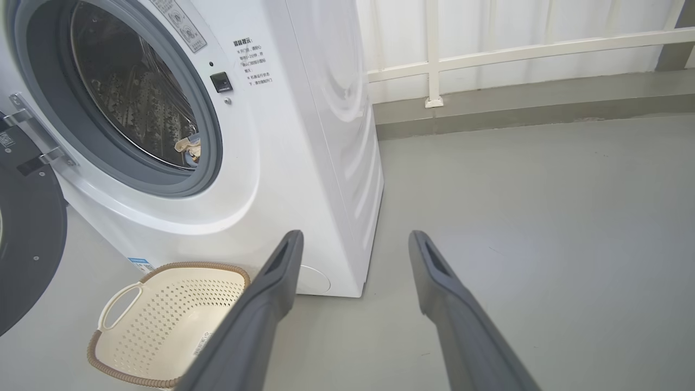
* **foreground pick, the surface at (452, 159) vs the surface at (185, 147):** the surface at (185, 147)
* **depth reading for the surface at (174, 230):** 0.502 m
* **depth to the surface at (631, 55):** 0.864 m
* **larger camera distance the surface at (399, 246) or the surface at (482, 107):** the surface at (482, 107)
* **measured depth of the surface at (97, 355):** 0.431 m
